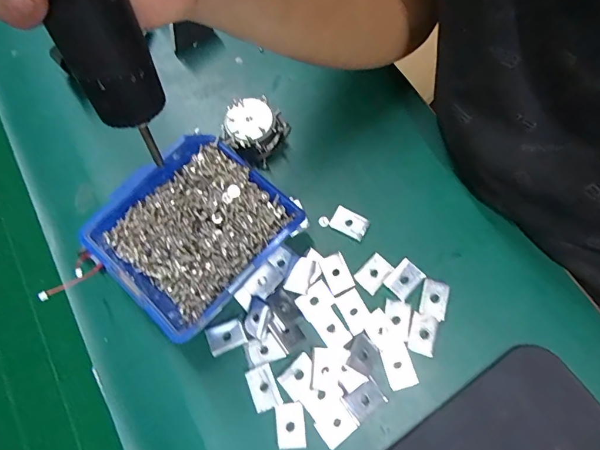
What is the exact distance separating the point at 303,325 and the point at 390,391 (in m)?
0.077

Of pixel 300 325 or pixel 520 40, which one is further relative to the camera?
pixel 300 325

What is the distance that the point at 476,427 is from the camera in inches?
12.16

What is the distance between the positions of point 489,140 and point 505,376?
16.8cm

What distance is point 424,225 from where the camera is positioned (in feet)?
1.149

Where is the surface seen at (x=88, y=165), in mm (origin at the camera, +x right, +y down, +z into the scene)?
(-181, -51, 364)

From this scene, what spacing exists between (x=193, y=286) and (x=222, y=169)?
90 millimetres

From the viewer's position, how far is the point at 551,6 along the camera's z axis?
0.210 metres

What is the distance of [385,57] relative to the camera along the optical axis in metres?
0.340

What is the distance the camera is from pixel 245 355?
328mm

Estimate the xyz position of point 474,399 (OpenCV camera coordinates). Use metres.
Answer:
(0.123, 0.122, 0.314)

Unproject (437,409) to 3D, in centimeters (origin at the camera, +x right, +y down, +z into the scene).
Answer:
(9.7, 12.9, 31.4)

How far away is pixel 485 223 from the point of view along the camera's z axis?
0.350 meters

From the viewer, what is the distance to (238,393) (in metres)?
0.323

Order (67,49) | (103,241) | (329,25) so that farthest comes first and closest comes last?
(103,241) > (329,25) > (67,49)

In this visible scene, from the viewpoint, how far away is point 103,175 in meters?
0.371

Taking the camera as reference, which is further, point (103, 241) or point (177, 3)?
point (103, 241)

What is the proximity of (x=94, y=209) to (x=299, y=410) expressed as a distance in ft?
0.765

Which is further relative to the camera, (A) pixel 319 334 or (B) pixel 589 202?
(A) pixel 319 334

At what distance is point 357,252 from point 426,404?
118 mm

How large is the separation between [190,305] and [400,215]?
0.580 ft

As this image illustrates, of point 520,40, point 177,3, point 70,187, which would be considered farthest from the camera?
point 70,187

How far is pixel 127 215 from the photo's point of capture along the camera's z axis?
31.5 cm
